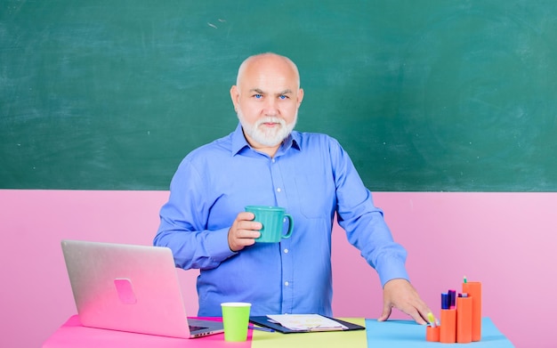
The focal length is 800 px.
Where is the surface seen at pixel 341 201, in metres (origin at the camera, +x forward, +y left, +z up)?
(2.66, -0.21, -0.09)

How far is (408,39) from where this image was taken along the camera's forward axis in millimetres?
3398

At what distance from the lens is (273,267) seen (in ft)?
8.27

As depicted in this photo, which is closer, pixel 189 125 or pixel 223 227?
pixel 223 227

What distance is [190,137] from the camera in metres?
3.48

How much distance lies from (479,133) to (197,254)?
152 centimetres

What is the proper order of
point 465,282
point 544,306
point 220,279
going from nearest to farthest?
point 465,282, point 220,279, point 544,306

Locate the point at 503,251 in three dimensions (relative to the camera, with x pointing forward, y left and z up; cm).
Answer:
(340, -96, -33)

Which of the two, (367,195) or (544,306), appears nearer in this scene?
(367,195)

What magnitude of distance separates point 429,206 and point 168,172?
3.73 ft

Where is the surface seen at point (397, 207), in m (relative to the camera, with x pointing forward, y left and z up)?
(3.41, -0.51, -0.14)

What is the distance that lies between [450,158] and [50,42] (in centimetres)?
181

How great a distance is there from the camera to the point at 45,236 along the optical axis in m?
3.54

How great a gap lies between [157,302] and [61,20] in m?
2.07

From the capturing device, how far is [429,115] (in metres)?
3.40

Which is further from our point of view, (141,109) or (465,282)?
(141,109)

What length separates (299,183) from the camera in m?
2.63

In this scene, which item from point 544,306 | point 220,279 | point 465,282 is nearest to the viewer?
point 465,282

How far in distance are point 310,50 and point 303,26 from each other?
11cm

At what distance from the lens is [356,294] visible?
136 inches

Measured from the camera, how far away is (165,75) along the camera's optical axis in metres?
3.48

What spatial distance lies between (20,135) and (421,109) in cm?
176

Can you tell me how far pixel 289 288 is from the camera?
8.28 ft
